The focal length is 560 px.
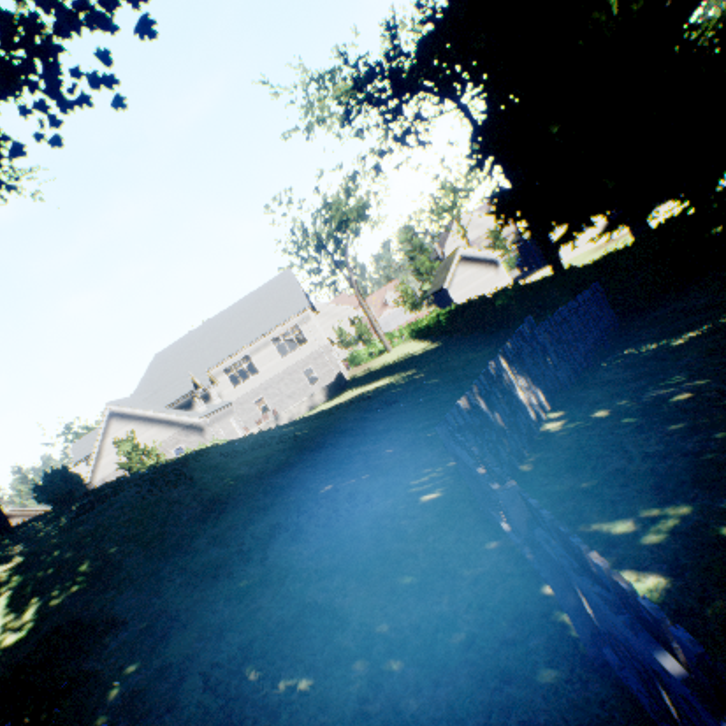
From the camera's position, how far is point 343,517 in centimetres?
766

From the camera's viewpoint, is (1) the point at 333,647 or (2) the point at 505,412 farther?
(2) the point at 505,412

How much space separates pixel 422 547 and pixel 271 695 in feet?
7.41

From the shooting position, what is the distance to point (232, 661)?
4.92m

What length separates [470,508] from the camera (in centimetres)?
643

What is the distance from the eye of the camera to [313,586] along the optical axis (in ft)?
19.2

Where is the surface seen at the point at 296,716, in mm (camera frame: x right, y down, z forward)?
(-506, 2701, 3925)

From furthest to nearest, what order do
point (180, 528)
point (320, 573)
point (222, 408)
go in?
point (222, 408) → point (180, 528) → point (320, 573)

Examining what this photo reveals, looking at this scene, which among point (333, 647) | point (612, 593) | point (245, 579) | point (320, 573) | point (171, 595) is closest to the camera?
point (612, 593)

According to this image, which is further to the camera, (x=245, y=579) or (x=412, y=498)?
(x=412, y=498)

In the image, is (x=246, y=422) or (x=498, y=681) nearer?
(x=498, y=681)

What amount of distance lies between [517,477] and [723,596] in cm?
325

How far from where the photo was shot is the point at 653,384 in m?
8.40

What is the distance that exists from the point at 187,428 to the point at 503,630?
124 feet

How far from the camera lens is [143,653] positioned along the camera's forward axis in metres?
5.89

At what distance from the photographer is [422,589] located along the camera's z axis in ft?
16.5

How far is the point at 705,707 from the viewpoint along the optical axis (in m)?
1.56

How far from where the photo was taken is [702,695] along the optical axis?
1.61 meters

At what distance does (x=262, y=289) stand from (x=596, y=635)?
5202 cm

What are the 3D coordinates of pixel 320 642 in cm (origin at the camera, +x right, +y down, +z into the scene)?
(-38, 253, 475)

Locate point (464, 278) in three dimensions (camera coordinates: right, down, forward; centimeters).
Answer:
(901, -722, 5420)

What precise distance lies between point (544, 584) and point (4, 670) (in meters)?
7.41

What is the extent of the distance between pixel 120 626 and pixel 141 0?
13.1m
